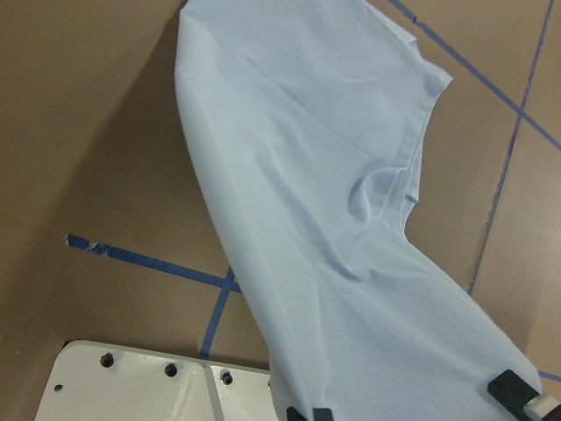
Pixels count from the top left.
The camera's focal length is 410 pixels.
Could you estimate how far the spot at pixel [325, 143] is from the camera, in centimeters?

Approximately 44.2 cm.

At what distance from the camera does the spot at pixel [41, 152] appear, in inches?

Depth: 13.3 in.

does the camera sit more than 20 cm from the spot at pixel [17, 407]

Yes

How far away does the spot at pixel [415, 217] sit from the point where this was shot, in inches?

21.6 in.

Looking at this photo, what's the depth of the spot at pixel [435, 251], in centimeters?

I'd say 57.8 cm.

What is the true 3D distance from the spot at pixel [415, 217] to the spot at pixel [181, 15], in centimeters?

roughly 37.5 cm

